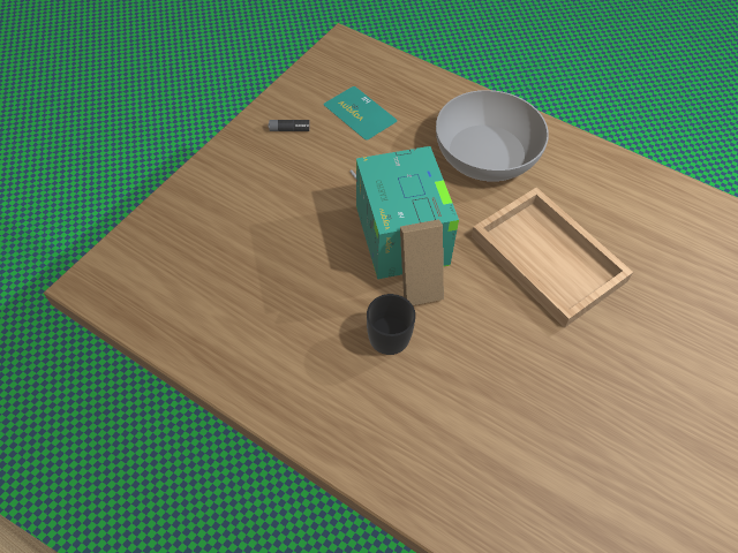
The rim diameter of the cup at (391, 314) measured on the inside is 1.7 inches.
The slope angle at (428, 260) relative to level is 68°.
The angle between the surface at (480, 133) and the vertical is 90°.
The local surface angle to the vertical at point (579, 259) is 90°.
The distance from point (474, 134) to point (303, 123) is 8.4 inches.
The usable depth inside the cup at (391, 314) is 1.5 inches.
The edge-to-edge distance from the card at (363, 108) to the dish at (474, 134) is 2.5 inches.
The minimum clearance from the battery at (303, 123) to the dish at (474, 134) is 6.2 inches.
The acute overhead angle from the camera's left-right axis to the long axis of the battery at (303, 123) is 0°.
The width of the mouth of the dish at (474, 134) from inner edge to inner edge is 5.1 inches.
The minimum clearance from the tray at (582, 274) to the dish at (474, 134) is 0.9 inches.
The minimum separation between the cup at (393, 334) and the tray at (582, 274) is 5.1 inches.
